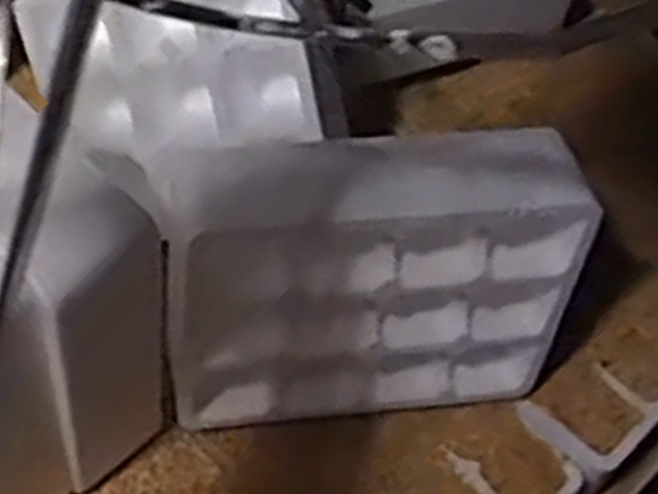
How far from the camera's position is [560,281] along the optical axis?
73.3 centimetres

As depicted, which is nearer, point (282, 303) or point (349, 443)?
point (282, 303)

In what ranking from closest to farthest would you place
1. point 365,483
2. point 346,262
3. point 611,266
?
1. point 346,262
2. point 365,483
3. point 611,266

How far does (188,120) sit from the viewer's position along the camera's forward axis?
31.56 inches

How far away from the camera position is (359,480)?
0.760 meters

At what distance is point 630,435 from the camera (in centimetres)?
81.1

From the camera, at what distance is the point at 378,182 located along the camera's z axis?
65.5cm

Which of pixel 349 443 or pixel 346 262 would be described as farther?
pixel 349 443

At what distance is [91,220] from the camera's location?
549 millimetres

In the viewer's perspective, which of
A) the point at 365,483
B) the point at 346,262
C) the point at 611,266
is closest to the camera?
the point at 346,262

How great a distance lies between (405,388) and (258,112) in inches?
8.18

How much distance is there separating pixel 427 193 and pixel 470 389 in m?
0.189

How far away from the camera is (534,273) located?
0.729 m

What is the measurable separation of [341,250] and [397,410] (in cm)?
16.3

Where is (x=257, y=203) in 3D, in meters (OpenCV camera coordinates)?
(-0.039, -0.024, 0.637)

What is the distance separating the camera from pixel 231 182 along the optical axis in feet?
2.101

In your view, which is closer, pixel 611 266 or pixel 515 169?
pixel 515 169

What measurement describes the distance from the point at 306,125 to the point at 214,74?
70 mm

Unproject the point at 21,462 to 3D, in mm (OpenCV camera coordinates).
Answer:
(-188, 133, 704)

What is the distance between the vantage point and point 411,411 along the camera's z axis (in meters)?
0.789

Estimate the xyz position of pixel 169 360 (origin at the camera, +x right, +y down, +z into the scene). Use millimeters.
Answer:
(-101, 72, 737)

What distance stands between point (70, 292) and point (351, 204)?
17.6 cm

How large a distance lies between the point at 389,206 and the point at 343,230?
0.029 metres
